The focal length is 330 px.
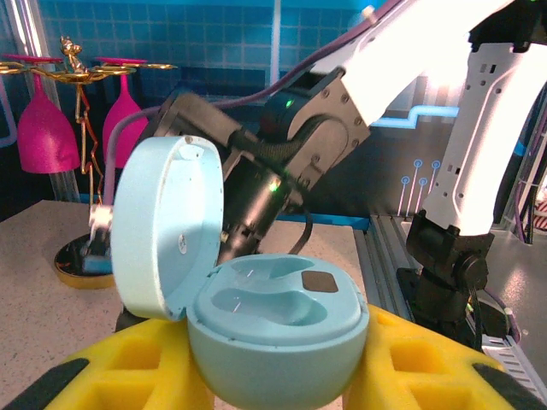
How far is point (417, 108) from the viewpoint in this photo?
64.7 cm

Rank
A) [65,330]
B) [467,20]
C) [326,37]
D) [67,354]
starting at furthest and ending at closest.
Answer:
[326,37], [65,330], [67,354], [467,20]

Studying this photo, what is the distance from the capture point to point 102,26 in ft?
2.173

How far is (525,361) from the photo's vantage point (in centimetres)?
39.2

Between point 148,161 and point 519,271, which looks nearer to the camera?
point 148,161

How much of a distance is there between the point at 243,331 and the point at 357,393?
30mm

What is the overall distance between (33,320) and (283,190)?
0.393 m

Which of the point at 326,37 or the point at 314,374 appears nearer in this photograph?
the point at 314,374

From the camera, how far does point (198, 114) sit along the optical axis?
22.9 centimetres

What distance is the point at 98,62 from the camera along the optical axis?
2.267 ft

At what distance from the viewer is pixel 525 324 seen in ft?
1.492

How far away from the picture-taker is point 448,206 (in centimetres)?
37.1

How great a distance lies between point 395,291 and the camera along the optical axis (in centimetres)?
51.0

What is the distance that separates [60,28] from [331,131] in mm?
716

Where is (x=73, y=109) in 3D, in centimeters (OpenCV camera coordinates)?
(-45.0, -21.3, 74.0)

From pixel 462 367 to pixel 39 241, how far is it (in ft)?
2.334

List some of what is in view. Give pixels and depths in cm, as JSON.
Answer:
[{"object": "case", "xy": [279, 333], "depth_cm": 5.8}]

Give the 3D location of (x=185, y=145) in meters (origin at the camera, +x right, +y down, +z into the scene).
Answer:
(-0.021, -0.014, 0.078)
